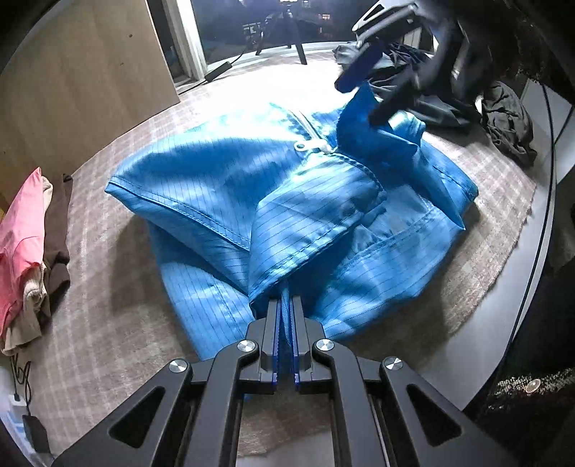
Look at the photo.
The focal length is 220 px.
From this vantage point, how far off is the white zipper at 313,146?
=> It's 0.170 m away.
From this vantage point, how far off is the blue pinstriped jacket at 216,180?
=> It's 0.155 m away.
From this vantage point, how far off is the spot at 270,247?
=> It's 0.120 m away.
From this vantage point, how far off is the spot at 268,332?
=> It's 0.087 m away.
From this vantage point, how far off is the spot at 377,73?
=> It's 0.290 m away.
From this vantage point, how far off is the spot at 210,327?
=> It's 0.119 m away.
